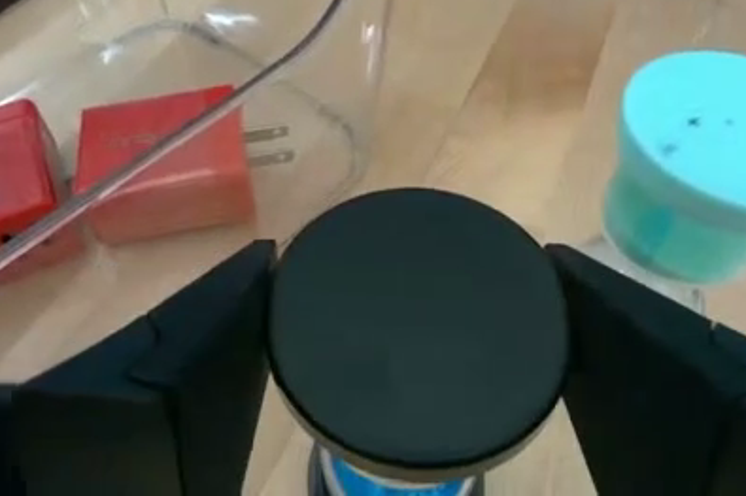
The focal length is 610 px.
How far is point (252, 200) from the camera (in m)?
0.213
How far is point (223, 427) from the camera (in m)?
0.076
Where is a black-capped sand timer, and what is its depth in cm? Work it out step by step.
Location: (416, 312)
Endpoints: (269, 342), (567, 342)
Size in the image = 567 - 269 = 298 px
Actual size ≈ 4.3 cm
Distance from the camera = focal length × actual size / size in the image = 610 × 4.3 / 298 = 8.8 cm
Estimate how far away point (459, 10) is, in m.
0.311
